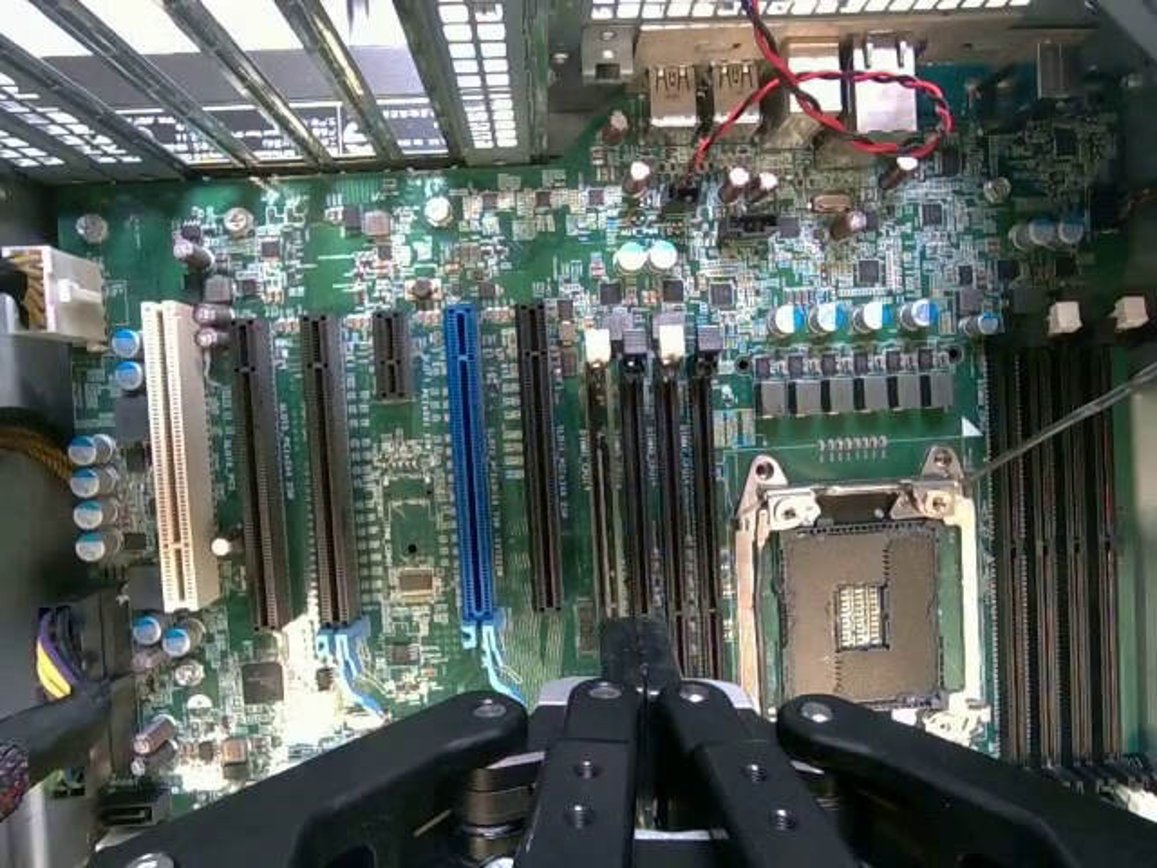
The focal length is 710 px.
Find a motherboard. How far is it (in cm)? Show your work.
Position in the image: (447, 420)
Opposite edges: (86, 478), (989, 413)
Size in the image = sqrt((989 - 86)^2 + (478 - 413)^2) = 905 px
Real size ≈ 27.1 cm
Distance from the camera = focal length * real size / size in the image = 710 * 27.1 / 905 = 21.3 cm
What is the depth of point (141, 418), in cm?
20.5
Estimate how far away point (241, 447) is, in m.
0.206
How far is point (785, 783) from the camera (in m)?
0.083
